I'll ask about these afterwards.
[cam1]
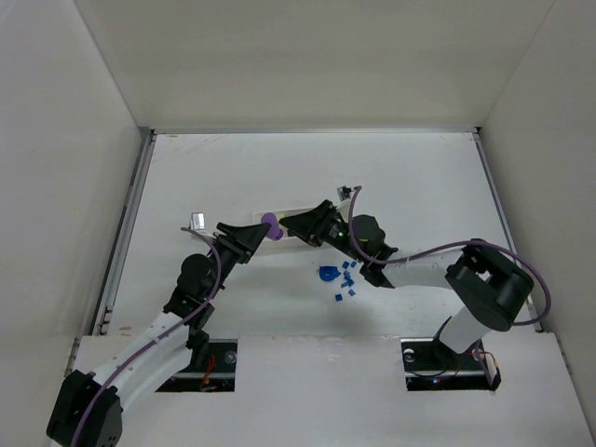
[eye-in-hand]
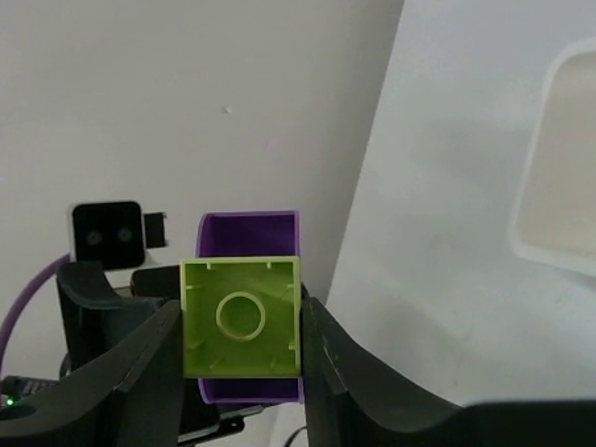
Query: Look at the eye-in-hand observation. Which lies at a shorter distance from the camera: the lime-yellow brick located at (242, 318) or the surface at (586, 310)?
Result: the lime-yellow brick located at (242, 318)
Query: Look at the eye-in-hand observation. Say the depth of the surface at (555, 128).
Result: 0.251 metres
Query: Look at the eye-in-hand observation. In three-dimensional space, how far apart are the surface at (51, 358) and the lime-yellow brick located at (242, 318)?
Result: 0.583 metres
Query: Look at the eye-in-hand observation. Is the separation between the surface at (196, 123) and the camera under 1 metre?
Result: yes
